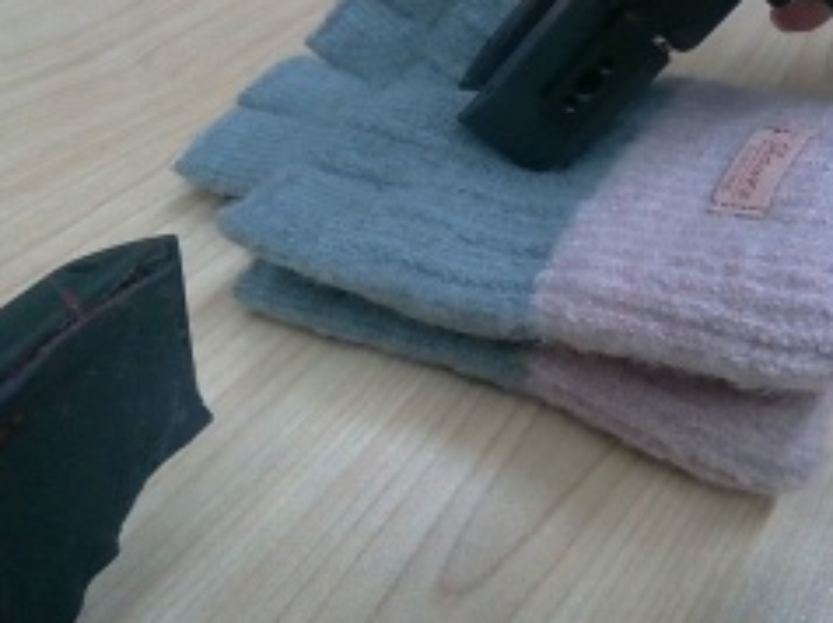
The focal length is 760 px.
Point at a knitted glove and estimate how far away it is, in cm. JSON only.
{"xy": [743, 439], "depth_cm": 12.7}
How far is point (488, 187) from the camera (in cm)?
15.8
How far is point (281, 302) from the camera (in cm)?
15.8
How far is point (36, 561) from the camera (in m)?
0.063
